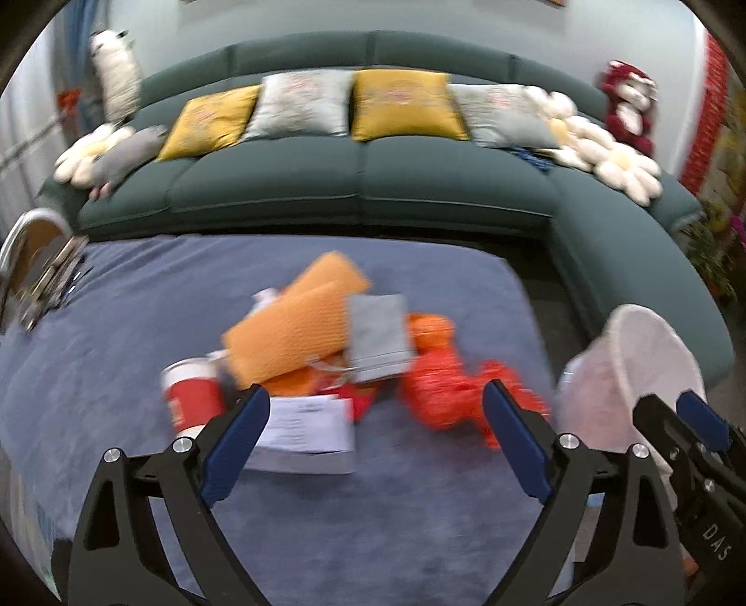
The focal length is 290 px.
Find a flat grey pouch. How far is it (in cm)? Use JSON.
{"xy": [378, 336], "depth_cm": 30.7}
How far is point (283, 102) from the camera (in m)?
0.917
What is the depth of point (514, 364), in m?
0.327
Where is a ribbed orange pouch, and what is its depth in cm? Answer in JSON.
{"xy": [289, 327], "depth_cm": 27.1}
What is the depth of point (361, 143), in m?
0.968
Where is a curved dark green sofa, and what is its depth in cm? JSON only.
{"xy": [364, 177], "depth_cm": 82.8}
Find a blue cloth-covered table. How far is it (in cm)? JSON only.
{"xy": [373, 513], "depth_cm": 21.6}
